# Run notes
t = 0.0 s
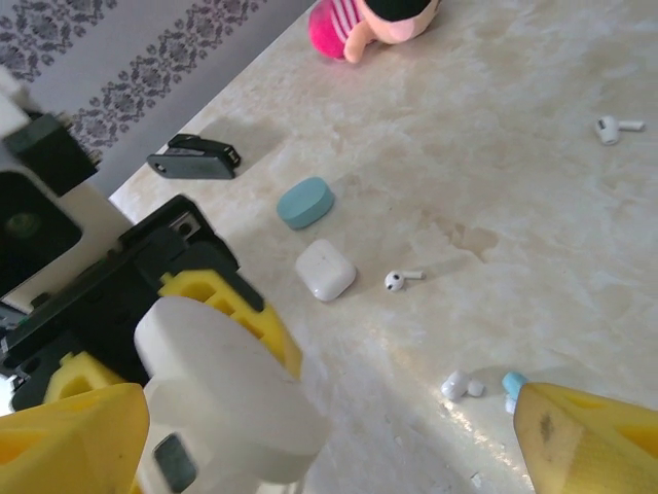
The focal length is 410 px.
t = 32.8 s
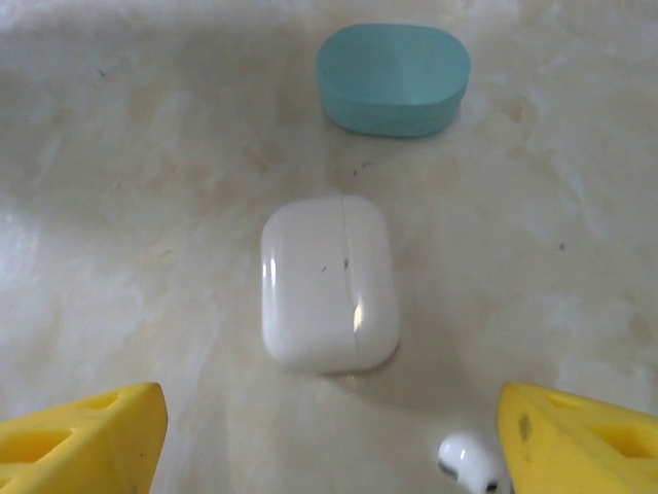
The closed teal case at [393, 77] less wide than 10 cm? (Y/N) Y
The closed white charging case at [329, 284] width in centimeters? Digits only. 4
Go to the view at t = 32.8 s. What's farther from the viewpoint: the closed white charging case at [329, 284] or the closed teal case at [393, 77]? closed teal case
